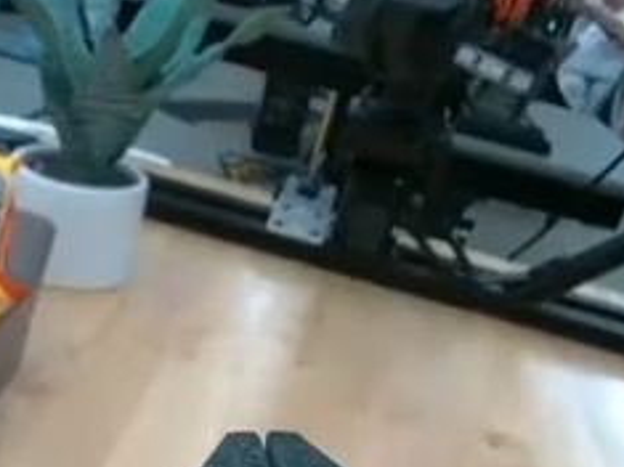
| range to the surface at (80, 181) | 59.7 centimeters |
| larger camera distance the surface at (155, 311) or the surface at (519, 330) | the surface at (519, 330) |
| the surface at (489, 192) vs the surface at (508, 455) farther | the surface at (489, 192) |
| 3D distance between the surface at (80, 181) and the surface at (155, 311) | 10.7 centimeters |
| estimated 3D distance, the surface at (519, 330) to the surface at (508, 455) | 22.1 centimeters |
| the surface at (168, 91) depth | 57.3 centimeters |
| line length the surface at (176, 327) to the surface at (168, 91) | 15.6 centimeters |
